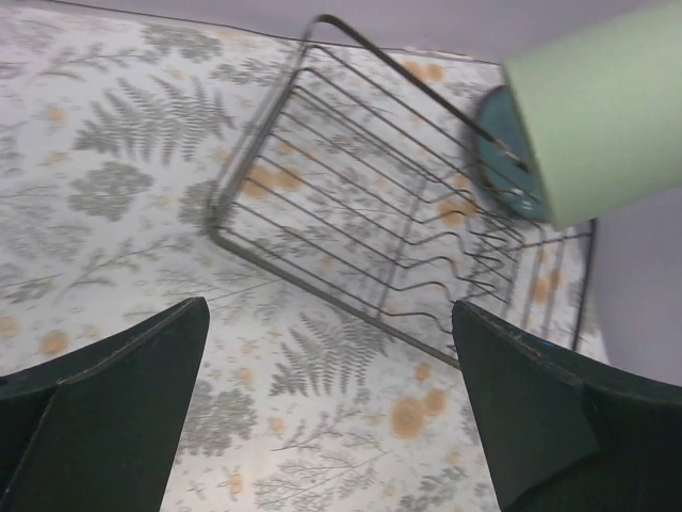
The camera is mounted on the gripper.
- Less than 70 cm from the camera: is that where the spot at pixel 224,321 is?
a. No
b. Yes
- b.
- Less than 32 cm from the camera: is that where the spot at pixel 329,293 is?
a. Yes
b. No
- b.
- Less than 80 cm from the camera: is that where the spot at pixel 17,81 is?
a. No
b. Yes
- b.
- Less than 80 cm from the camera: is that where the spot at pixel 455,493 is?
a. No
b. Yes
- b.
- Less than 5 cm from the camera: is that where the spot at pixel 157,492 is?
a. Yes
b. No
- b.
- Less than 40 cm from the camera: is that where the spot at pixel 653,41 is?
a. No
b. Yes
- b.
